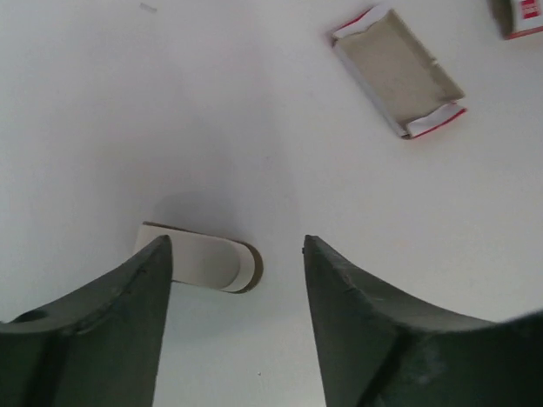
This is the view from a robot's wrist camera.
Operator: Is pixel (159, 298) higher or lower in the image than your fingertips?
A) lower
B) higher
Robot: A
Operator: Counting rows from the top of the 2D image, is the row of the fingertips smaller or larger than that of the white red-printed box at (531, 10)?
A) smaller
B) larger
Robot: B
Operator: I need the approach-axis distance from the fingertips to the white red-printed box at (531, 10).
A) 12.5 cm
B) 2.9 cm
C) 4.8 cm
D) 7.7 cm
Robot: A
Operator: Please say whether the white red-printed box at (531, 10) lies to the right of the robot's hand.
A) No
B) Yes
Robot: B
